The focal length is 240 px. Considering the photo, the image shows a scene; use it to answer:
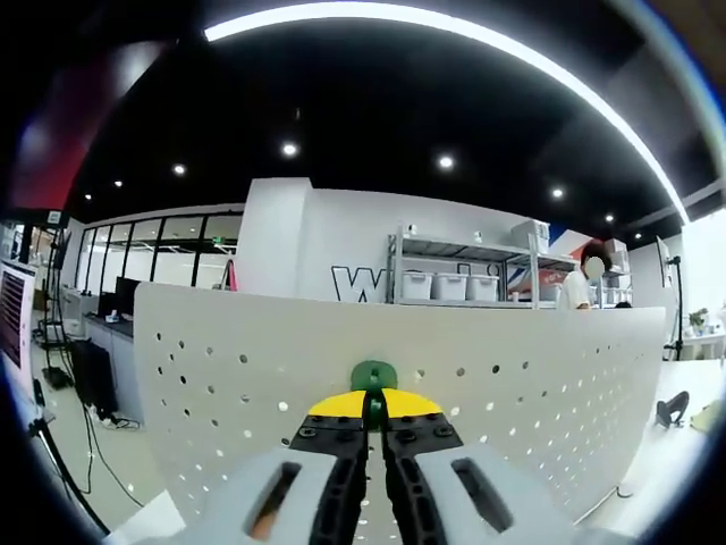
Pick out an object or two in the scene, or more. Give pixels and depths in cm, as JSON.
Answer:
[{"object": "pegboard", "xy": [533, 397], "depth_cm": 12.8}, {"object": "green hook", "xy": [373, 378], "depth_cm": 12.0}]

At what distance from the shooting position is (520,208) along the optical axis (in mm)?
2963

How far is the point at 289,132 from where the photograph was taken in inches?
88.56

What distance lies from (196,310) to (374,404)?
0.402 ft

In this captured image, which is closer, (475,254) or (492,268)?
(475,254)

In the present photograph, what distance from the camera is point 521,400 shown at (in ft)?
0.417

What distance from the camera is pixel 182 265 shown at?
288.6 centimetres

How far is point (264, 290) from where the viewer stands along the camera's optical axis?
2237mm

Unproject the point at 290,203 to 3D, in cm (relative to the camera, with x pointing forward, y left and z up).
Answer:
(239.7, 84.0, 79.8)

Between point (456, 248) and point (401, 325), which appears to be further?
point (456, 248)

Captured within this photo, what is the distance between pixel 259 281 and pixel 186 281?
5.708 feet

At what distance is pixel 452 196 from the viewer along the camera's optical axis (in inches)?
111.65

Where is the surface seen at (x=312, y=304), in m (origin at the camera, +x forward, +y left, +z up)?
(0.130, 0.031, -0.015)

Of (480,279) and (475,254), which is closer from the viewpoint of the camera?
(480,279)

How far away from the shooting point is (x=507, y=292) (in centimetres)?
260.4

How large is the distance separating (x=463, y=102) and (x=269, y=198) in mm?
2260

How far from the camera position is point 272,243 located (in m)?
2.313

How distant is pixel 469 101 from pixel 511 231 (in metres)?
1.727
